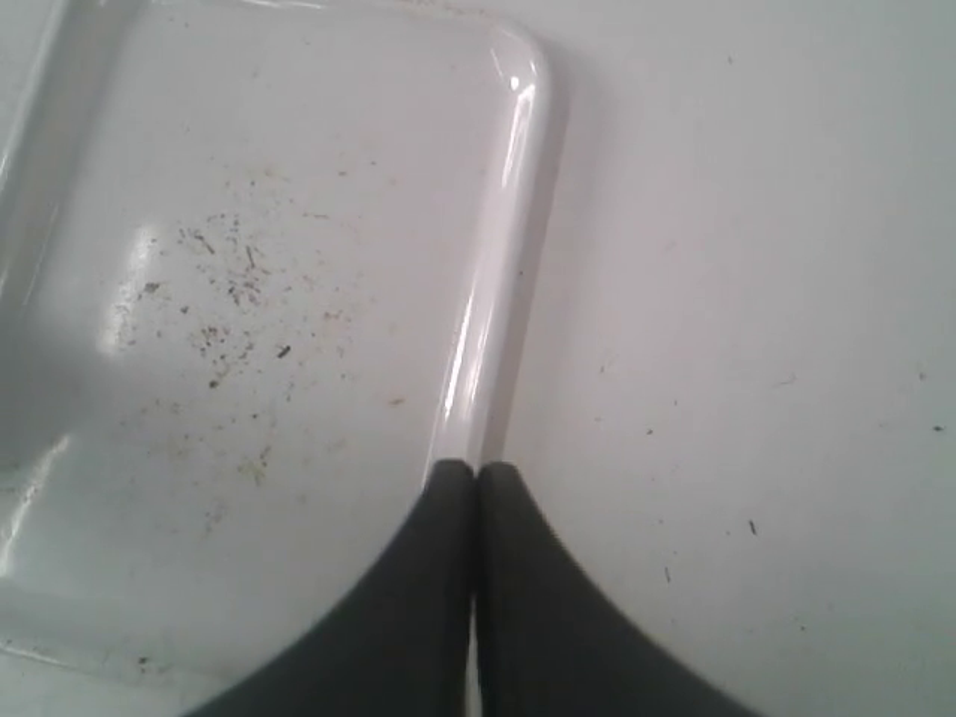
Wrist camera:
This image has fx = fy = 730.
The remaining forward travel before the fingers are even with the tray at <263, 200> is 181 mm.
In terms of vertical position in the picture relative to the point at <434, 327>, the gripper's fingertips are further down.
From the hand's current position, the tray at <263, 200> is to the left.
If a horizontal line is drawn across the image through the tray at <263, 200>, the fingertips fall below it.
